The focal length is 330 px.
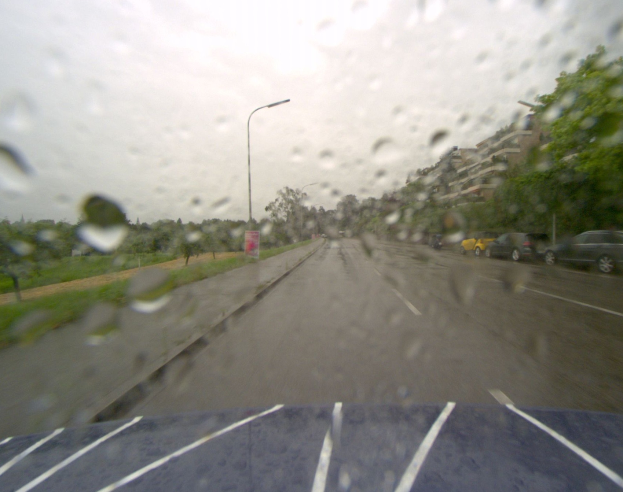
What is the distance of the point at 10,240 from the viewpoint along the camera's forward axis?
1800 cm

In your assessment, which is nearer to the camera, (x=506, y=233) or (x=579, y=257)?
(x=579, y=257)

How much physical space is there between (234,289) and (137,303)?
8.80 ft

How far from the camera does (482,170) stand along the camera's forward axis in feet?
171

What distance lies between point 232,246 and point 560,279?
69.1m

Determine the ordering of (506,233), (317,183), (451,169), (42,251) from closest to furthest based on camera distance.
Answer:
(42,251) < (506,233) < (317,183) < (451,169)

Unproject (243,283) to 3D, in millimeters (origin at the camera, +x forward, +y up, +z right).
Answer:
(11134, -1206, -2133)

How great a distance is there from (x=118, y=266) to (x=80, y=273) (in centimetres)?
815

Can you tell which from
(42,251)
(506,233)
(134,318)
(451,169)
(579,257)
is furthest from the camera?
(451,169)

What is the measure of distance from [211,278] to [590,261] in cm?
1343

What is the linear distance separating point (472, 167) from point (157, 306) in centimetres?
6571

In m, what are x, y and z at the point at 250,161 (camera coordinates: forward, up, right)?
(18.89, 4.76, -3.30)

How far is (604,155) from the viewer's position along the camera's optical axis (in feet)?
39.1

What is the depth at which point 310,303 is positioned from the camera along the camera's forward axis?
8.10 metres

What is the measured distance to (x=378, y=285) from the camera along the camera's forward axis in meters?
10.2

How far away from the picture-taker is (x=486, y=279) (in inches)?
419

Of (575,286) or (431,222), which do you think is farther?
(431,222)

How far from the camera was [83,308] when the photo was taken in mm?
6339

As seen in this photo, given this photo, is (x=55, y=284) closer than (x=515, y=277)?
No

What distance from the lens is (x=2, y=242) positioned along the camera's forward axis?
57.9 ft

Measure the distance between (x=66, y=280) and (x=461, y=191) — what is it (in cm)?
5796

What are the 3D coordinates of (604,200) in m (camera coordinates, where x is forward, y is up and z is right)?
(16.62, 2.44, 15.85)

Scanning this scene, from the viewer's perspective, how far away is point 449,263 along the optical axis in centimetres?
1574
